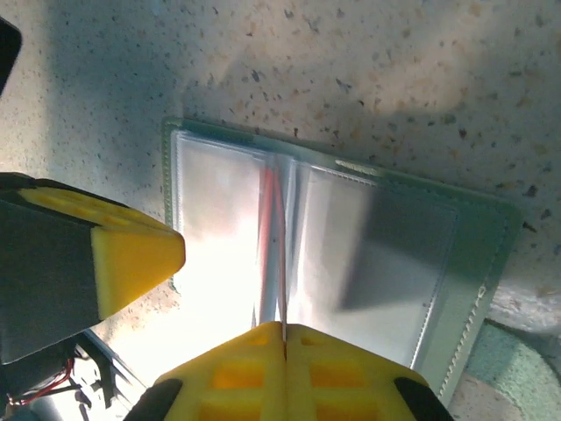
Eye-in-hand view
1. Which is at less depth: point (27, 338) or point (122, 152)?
Point (27, 338)
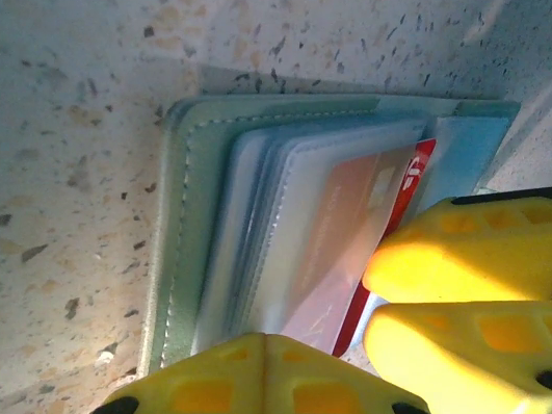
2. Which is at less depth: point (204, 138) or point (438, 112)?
Point (204, 138)
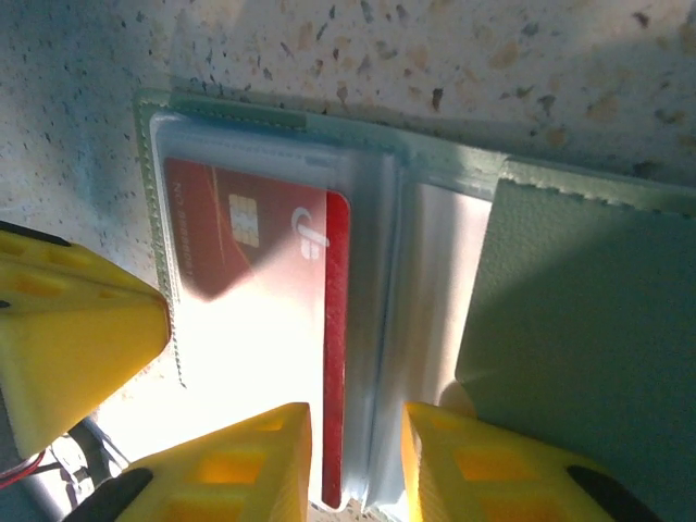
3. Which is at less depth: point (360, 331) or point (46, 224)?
Point (360, 331)
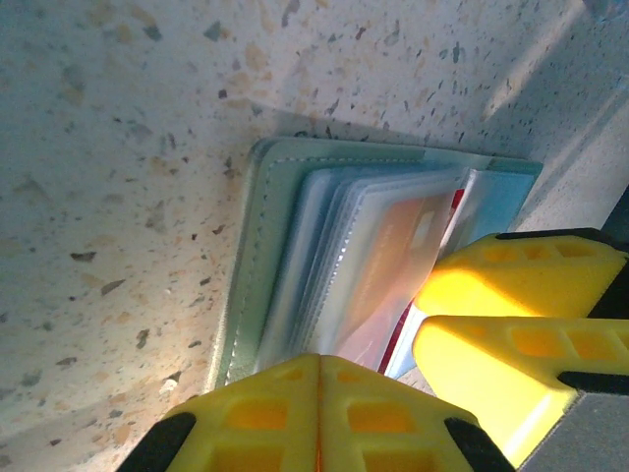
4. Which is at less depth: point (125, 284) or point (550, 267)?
Point (125, 284)
